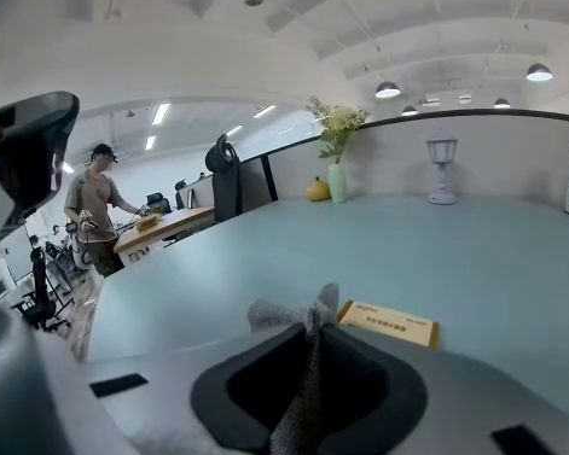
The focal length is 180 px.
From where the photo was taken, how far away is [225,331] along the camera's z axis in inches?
6.86

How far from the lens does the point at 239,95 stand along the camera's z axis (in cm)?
238.9

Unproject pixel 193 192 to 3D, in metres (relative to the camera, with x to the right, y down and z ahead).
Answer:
(-0.909, -0.347, 1.763)

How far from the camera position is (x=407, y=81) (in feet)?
12.434

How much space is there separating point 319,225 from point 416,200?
285 mm

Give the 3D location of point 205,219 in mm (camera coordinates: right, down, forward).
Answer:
(-563, -61, 1286)

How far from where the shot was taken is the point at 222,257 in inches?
14.52

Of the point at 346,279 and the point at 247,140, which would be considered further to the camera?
the point at 247,140

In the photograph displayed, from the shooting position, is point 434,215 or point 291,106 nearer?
point 434,215

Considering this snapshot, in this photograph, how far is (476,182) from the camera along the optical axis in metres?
0.338

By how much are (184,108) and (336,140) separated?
4.632m

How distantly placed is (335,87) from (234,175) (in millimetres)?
4637

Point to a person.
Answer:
[94, 209]

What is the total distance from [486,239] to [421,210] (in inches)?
7.14

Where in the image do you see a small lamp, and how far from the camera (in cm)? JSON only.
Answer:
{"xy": [442, 185], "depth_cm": 35.0}

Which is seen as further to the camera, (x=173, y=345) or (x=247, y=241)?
(x=247, y=241)

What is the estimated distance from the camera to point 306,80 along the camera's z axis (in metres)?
3.163

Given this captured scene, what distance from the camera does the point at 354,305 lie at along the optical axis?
0.143m

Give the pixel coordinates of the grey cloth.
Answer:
[298, 400]

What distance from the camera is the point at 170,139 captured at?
4536 millimetres
